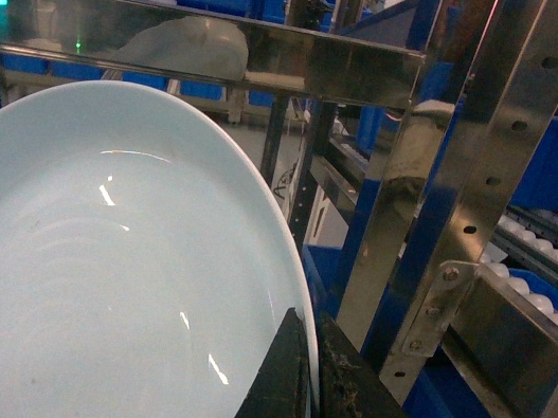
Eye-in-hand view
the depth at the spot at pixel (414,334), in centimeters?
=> 45.5 centimeters
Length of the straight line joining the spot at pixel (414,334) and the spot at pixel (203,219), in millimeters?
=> 395 millimeters
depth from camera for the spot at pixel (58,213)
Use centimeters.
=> 14.3 centimeters
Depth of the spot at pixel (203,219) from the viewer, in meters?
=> 0.123 meters
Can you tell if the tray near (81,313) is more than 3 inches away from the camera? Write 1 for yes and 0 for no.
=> 1
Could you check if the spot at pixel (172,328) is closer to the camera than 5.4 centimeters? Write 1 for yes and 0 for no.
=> 0
